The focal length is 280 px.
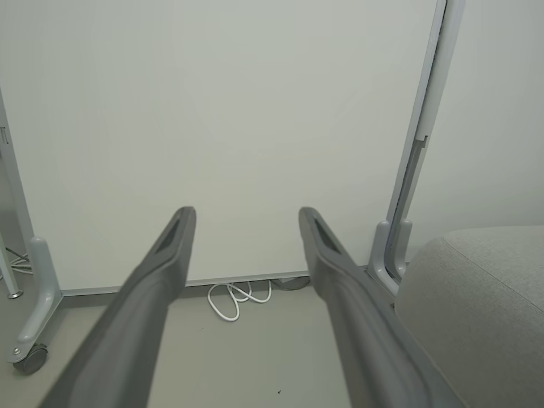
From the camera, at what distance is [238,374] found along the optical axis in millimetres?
635

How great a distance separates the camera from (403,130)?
0.757 meters

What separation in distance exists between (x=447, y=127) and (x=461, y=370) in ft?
1.990

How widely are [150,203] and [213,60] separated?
369mm

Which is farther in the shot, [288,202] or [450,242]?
[288,202]

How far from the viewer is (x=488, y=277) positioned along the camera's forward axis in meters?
0.481

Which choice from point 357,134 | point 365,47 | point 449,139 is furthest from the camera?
point 449,139

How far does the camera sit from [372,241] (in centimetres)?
89.4

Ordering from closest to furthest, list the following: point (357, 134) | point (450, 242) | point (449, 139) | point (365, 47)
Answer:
point (450, 242) → point (365, 47) → point (357, 134) → point (449, 139)

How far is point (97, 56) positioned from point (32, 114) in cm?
18.7

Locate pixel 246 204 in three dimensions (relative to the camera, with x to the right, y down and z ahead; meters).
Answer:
(-0.068, 0.002, 0.738)

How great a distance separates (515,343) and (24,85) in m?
0.975

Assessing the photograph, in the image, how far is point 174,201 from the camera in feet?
2.249

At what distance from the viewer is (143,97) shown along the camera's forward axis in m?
0.576

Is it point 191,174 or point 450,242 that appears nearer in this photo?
point 450,242

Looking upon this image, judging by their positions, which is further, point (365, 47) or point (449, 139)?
point (449, 139)

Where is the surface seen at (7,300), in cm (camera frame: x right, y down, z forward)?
(-78.9, 28.9, 76.0)

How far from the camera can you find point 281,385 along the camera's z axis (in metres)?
0.618

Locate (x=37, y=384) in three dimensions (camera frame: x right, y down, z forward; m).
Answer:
(-0.507, 0.394, 0.557)

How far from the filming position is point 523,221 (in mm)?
1008

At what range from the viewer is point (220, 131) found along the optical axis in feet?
2.114

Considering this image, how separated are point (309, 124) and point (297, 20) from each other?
22.8cm

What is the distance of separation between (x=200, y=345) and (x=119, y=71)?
2.183 feet
